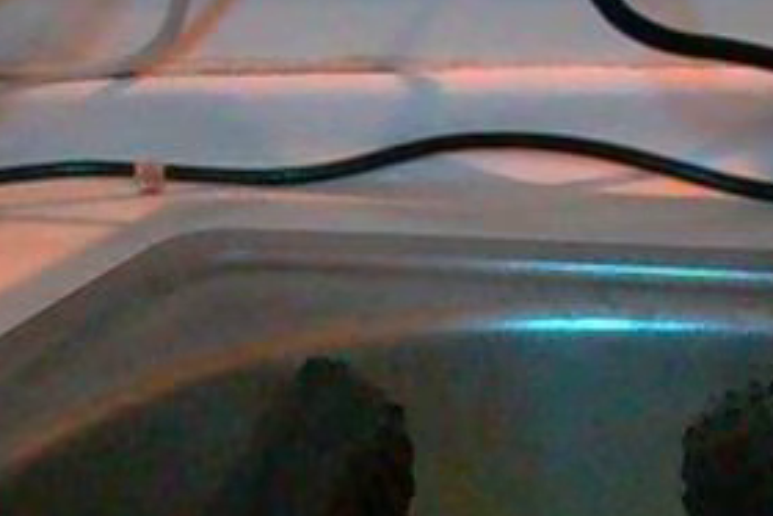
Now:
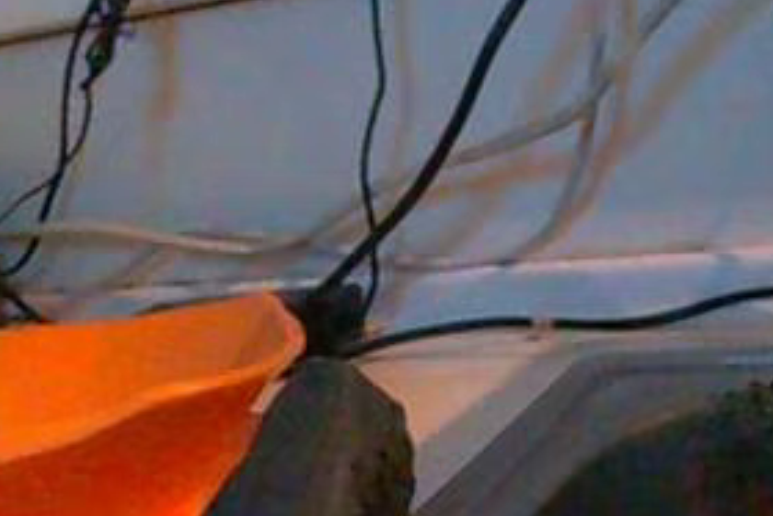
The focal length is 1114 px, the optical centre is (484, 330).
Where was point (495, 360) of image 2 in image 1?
[66, 227]
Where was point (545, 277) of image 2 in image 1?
[176, 100]
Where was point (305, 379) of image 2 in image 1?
on the gripper
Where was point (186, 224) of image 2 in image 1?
out of view
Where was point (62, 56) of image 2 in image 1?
out of view
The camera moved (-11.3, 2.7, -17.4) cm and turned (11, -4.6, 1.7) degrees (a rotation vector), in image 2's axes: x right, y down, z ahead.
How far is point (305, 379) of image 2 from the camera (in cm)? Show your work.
In image 1: it moves with the camera, so can't triangulate
Depth ~ 10.0 cm
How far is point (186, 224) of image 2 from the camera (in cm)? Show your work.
In image 1: out of view, so can't triangulate
Depth ~ 65.7 cm
